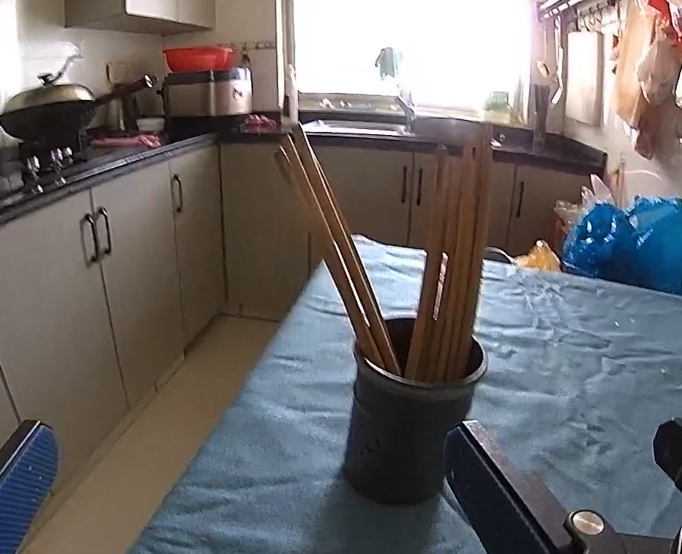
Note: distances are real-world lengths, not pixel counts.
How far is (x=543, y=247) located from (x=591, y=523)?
0.997 m

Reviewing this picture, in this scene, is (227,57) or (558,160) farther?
(227,57)

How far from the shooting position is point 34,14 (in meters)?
1.149

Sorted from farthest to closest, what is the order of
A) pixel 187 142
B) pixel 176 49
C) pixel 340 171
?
1. pixel 176 49
2. pixel 340 171
3. pixel 187 142

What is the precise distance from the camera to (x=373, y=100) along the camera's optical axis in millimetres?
2095

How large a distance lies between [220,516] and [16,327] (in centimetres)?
77.3

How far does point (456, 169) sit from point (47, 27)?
5.496 ft

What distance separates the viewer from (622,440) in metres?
0.333

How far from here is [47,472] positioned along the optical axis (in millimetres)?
86

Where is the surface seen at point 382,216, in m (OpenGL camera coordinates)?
(0.153, 0.215, -1.639)

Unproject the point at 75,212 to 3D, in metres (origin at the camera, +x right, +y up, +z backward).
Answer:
(-0.595, 0.154, -0.908)

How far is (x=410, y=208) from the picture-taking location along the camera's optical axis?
5.278ft

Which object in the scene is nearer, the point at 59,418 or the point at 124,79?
the point at 59,418

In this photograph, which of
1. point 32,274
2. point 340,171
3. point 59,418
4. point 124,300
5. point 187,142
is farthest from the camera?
point 340,171

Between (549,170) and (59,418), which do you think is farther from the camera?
(549,170)

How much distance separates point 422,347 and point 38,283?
2.829 ft

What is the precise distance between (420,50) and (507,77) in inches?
16.77

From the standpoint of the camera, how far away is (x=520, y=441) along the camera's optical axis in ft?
1.096

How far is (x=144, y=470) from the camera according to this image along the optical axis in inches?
42.39

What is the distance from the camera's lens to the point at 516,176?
1.494 metres

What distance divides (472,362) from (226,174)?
1.557 meters

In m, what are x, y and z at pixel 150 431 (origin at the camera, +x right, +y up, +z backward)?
(-0.552, -0.461, -1.217)

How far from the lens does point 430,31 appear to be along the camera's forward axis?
1912 mm
